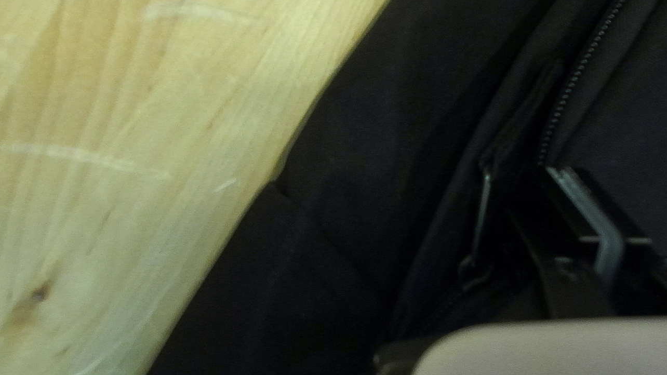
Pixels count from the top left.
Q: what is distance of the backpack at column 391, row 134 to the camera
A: 18.2 centimetres
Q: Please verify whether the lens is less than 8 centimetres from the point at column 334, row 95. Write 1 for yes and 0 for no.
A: 0
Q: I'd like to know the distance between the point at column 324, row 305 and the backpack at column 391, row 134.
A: 6.3 centimetres
